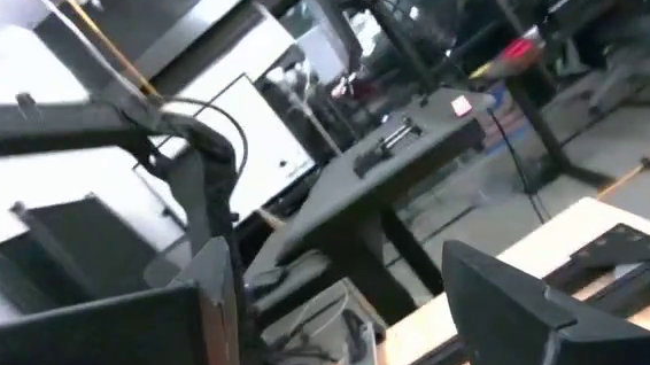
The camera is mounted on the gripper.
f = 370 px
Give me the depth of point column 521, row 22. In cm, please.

285.9

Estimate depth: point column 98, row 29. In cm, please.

313.8

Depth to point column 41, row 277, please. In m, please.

2.304

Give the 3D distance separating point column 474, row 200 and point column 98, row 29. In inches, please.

128.3

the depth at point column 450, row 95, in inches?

33.4

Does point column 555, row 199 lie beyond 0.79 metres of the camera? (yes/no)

yes

